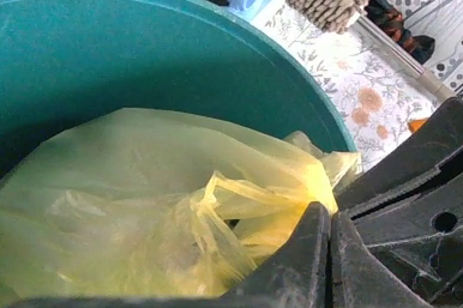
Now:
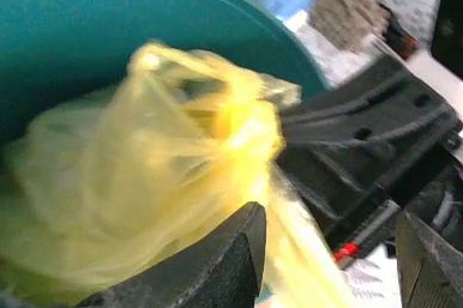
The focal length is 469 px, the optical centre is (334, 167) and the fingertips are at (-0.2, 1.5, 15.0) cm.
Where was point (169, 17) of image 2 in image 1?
[145, 45]
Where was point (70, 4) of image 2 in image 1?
[23, 39]
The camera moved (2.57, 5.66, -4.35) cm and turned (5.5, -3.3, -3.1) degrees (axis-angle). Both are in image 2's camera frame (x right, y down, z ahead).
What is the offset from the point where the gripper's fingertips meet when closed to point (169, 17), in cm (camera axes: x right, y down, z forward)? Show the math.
Match in image 1: (145, 45)
Lens distortion: small
With the camera's turn undone = (145, 45) rotated by (-5.5, 3.3, 3.1) degrees = (185, 85)
Disparity in y = 85 - 17 = 68 px
Pixels from centre = 85 - 167 = -82 px
Depth = (focal length × move down - pixels from centre × move ahead) / disparity = (469 × 5.66 - (-82) × (-4.35)) / 68 = (2654.54 - 356.7) / 68 = 2297.84 / 68 = 33.8 cm
Right of the camera ≈ -12.0 cm
Down from the camera ≈ -10.9 cm
From the fingertips = (right, down, depth) - fingertips = (-12.0, -10.9, 33.8) - (-0.2, 1.5, 15.0) = (-11.8, -12.4, 18.8) cm
Between the fingers? no
